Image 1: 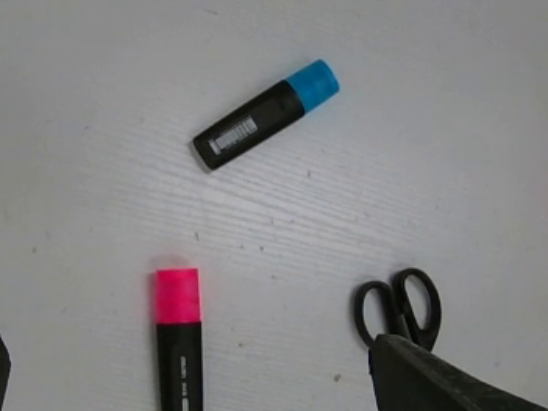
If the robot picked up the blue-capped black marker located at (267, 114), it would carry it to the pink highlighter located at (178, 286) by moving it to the left in the frame.
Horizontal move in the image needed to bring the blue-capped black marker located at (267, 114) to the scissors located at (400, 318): right.
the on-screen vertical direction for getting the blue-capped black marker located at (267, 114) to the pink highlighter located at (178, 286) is down
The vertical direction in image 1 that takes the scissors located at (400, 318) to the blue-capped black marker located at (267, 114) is up.
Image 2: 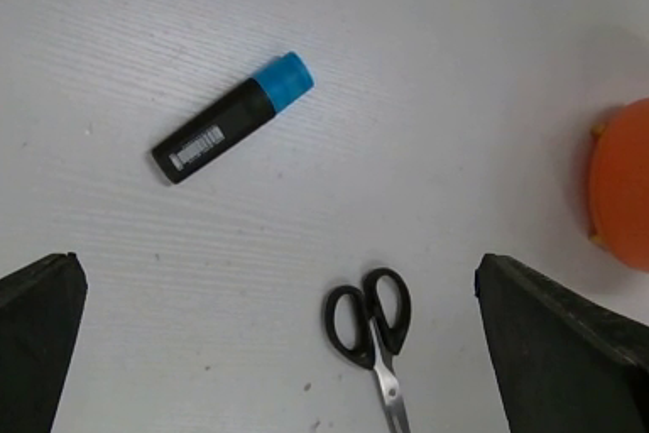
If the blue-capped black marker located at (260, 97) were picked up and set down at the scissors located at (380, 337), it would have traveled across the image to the right.
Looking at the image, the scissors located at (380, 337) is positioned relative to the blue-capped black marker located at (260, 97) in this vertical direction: down.
